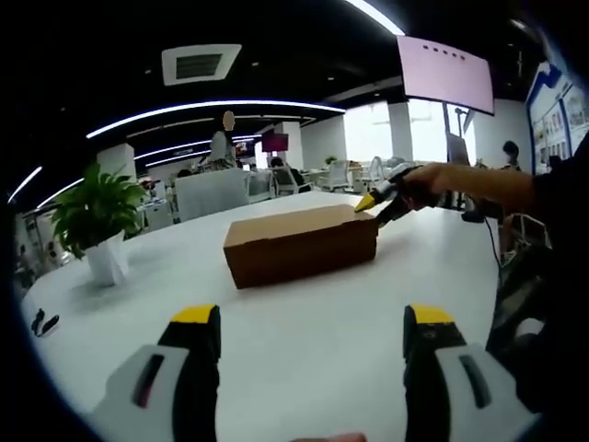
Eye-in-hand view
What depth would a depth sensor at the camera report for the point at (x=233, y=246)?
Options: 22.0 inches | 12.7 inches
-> 12.7 inches
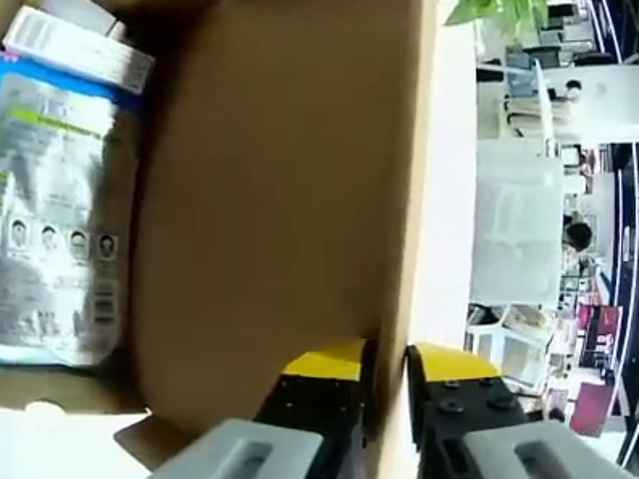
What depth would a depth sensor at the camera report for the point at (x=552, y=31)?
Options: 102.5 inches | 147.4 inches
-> 147.4 inches
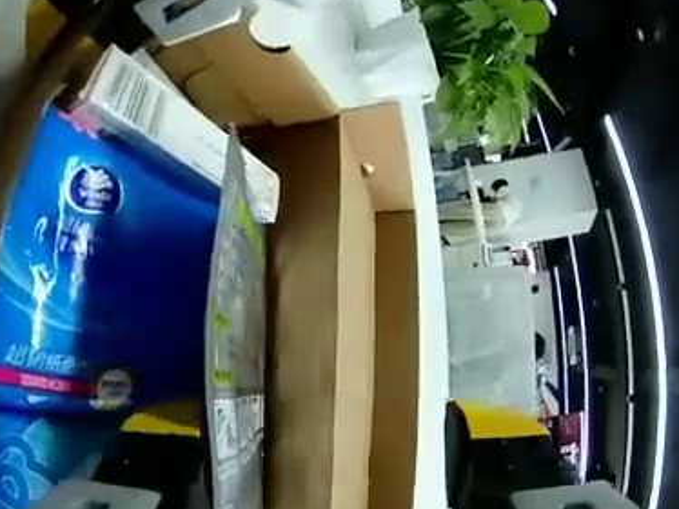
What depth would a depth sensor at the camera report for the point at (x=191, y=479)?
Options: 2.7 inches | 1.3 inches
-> 2.7 inches
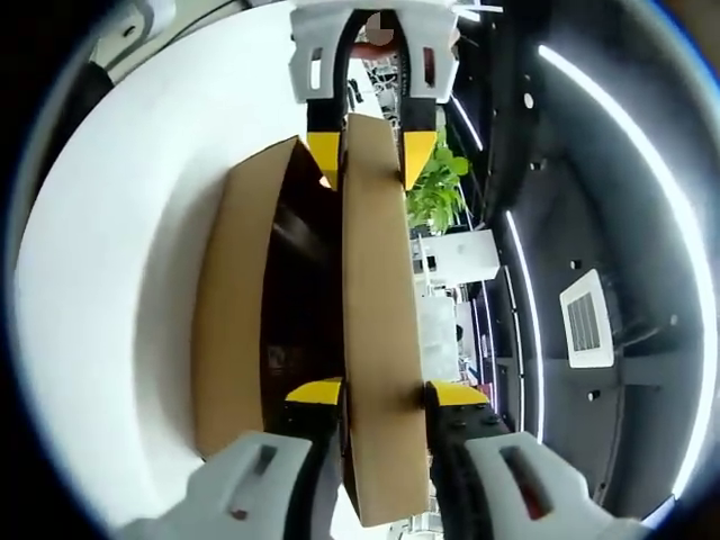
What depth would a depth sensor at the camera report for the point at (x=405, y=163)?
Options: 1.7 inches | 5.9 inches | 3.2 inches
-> 5.9 inches
